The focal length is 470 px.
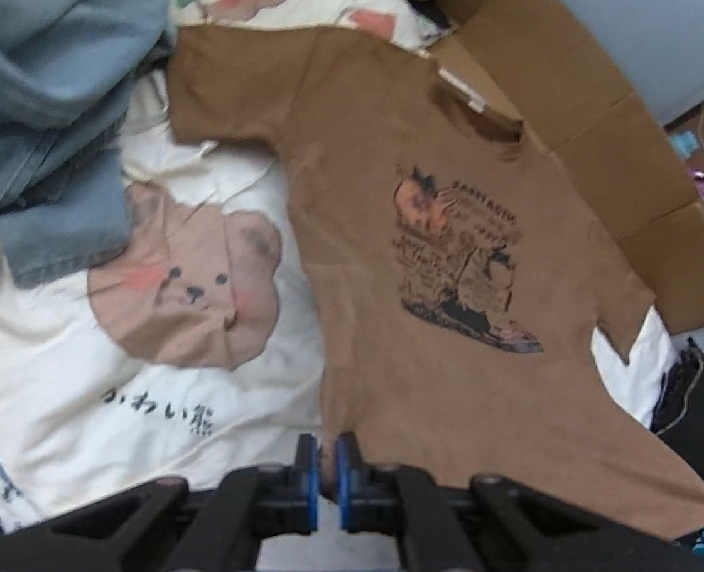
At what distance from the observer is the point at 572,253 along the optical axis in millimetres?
647

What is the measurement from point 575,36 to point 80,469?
90.2 centimetres

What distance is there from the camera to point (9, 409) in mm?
270

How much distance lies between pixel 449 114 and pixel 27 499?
66.4cm

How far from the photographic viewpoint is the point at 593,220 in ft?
2.337

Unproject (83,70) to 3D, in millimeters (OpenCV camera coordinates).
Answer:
(-217, -184, 301)

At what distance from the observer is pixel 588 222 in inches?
27.71

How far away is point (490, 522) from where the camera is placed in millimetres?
76

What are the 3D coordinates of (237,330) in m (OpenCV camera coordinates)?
(-0.101, 0.039, 0.393)

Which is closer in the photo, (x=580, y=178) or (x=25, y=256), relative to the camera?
(x=25, y=256)

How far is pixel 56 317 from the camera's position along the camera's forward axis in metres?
0.318

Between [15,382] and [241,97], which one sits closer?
[15,382]

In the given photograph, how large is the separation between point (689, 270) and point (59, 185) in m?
0.884

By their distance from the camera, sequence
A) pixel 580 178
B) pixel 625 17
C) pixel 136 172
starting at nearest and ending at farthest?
pixel 136 172, pixel 625 17, pixel 580 178

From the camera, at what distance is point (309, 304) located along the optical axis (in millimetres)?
436

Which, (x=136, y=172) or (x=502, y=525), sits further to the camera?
(x=136, y=172)

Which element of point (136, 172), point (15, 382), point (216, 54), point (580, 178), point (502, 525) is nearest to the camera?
point (502, 525)

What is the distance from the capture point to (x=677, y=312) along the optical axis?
0.662m

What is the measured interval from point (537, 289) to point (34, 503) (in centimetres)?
60.6

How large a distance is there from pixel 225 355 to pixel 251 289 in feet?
0.225

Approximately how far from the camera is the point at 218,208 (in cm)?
42.7

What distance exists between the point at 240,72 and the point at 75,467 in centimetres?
43.8

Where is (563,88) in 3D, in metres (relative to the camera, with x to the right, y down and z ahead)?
(0.383, -0.359, 0.710)
